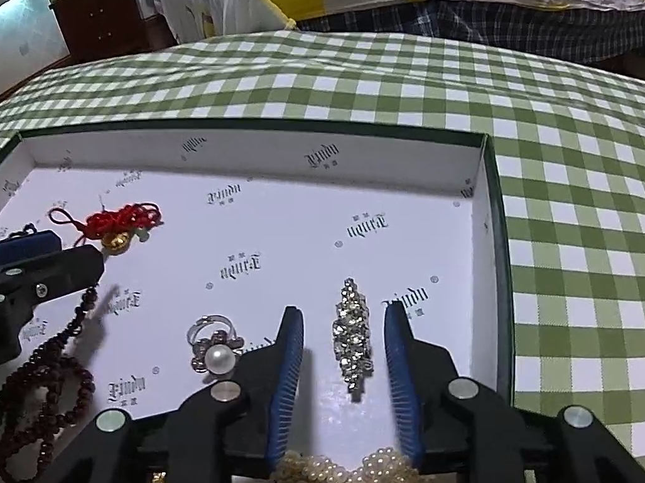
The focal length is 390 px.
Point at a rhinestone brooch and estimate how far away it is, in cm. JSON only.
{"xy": [352, 340], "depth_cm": 13.7}
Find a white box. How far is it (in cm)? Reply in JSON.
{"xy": [254, 150], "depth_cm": 19.2}
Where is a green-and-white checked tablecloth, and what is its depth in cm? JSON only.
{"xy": [636, 263], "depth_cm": 14.9}
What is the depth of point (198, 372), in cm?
13.3
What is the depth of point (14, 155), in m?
0.217
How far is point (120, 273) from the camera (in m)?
0.166
